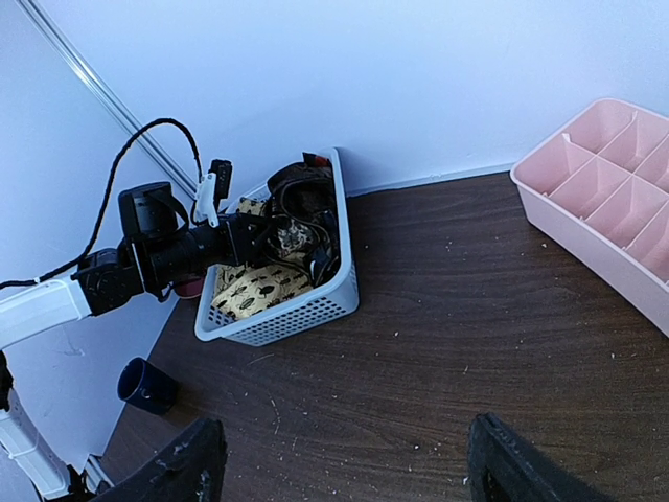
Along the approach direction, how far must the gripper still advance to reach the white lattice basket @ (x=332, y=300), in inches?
12.9 inches

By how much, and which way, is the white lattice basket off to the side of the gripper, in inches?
0.4 inches left

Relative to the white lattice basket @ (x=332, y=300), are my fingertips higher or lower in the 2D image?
lower

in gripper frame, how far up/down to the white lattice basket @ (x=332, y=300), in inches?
6.1 inches down

